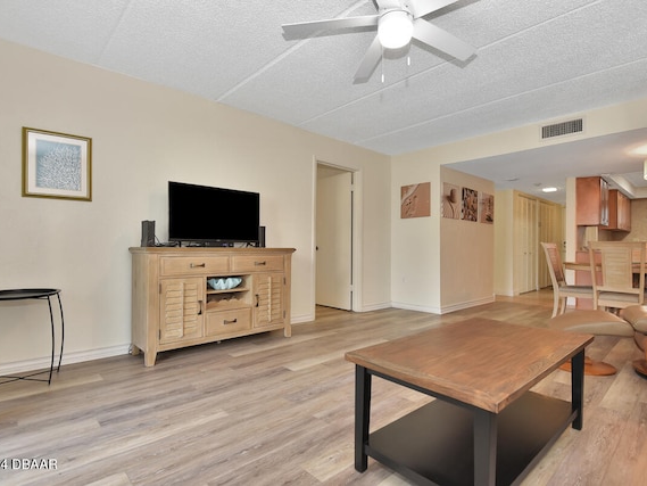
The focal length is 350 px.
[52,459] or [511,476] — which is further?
[52,459]

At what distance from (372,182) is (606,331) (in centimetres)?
354

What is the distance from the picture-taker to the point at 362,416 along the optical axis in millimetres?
1469

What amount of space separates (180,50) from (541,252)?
8.76 metres

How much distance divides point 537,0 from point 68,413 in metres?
3.67

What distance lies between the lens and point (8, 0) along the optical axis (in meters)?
2.20

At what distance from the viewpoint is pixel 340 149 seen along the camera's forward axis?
16.2 feet

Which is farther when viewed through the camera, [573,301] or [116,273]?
[573,301]

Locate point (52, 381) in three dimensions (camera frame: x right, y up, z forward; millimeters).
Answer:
(-1893, -972, 2478)

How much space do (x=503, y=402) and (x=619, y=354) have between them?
2997 mm

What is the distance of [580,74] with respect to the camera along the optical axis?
294 centimetres

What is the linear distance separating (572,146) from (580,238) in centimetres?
256

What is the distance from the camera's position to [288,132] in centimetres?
434

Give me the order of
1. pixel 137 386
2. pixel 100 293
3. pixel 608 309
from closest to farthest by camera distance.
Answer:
pixel 137 386 → pixel 100 293 → pixel 608 309

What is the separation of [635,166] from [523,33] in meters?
3.88

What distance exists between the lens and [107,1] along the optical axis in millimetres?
2204

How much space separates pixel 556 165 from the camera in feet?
16.0

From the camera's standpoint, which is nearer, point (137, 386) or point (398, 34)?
point (398, 34)

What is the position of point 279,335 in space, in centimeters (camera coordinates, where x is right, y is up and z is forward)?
(-48, -100, 382)

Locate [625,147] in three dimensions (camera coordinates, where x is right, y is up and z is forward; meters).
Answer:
(3.50, 1.10, 3.99)

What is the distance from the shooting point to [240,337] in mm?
3720

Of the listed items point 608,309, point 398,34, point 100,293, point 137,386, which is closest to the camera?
point 398,34

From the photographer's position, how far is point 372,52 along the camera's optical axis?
228 cm
